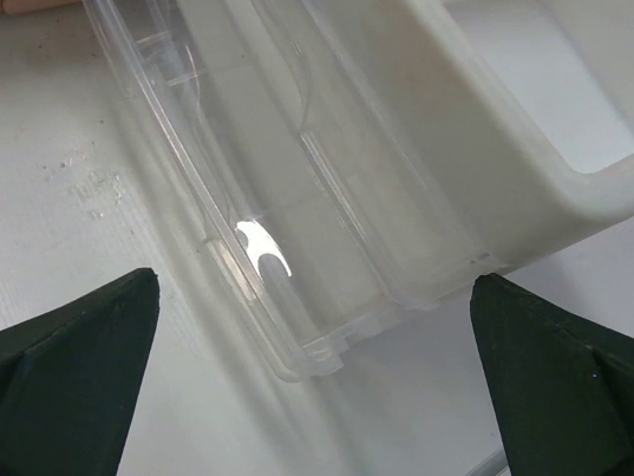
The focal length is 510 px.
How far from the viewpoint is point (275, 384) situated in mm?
289

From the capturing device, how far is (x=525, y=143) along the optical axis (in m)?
0.118

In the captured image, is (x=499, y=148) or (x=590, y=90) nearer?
(x=499, y=148)

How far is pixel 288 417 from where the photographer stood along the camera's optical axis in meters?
0.284

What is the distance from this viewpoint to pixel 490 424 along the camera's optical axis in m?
0.304

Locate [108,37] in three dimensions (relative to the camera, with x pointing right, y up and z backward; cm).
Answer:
(-13.6, 13.1, -33.0)

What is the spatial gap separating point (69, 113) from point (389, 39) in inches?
9.78

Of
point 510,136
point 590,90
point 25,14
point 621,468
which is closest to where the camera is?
point 621,468

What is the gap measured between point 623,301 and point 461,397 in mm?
143

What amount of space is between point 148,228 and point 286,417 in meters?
0.134

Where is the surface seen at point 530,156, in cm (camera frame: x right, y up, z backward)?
(4.9, 1.9, -11.7)

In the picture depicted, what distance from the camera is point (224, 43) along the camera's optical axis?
317 millimetres

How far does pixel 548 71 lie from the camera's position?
11.04 inches

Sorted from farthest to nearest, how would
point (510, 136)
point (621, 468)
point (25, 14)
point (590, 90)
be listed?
point (25, 14), point (590, 90), point (510, 136), point (621, 468)

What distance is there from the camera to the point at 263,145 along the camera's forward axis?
307 millimetres

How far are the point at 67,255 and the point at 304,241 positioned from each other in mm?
134

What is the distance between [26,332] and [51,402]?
0.050 ft

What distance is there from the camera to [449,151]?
14.0 cm

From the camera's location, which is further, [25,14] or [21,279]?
[25,14]

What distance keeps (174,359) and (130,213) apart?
90 millimetres

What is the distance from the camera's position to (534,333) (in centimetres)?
10.6

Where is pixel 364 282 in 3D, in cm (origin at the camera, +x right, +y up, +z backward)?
(2.7, -2.5, -28.7)

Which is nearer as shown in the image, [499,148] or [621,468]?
[621,468]
